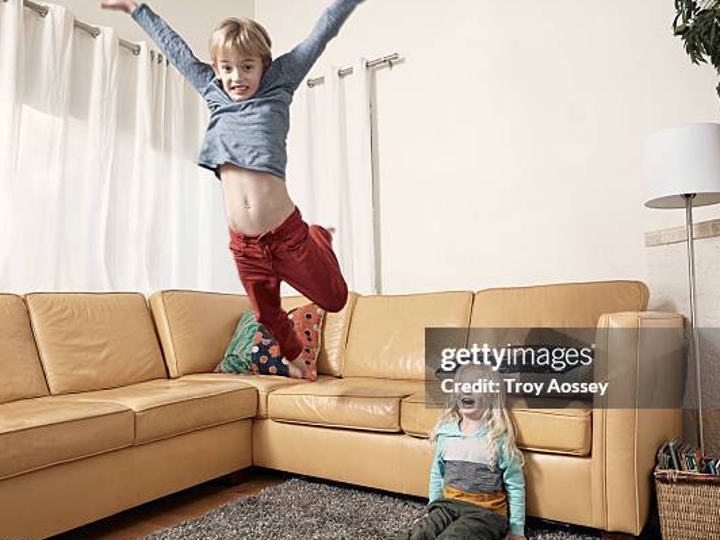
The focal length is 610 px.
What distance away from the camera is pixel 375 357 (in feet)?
9.90

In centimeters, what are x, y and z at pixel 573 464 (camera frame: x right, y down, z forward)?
(68, 62, 196)

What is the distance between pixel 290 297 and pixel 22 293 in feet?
4.53

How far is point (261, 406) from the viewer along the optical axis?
2672 millimetres

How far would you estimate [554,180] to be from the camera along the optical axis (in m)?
3.15

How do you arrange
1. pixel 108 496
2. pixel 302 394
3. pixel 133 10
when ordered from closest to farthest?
pixel 133 10
pixel 108 496
pixel 302 394

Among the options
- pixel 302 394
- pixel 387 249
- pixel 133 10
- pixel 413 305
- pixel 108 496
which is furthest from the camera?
pixel 387 249

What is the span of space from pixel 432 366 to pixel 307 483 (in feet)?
2.49

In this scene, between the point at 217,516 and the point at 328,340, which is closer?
the point at 217,516

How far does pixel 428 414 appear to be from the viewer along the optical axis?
222 cm

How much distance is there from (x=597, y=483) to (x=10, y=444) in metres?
1.76

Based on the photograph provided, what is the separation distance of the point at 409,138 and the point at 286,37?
1.34 meters

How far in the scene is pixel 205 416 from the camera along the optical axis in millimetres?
2417

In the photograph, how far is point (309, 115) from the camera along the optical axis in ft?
13.0

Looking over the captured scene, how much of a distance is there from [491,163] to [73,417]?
94.2 inches

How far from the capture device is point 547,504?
2.00 meters

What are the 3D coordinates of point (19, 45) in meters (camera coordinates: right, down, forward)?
(-1.64, -1.08, 2.92)

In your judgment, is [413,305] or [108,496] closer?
[108,496]

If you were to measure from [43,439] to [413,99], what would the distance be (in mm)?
2673

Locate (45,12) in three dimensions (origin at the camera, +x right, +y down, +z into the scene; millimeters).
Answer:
(-1608, -1314, 3097)

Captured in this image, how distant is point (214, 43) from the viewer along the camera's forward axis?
5.34ft

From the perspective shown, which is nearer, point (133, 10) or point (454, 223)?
point (133, 10)

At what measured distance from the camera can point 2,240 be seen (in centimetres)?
283
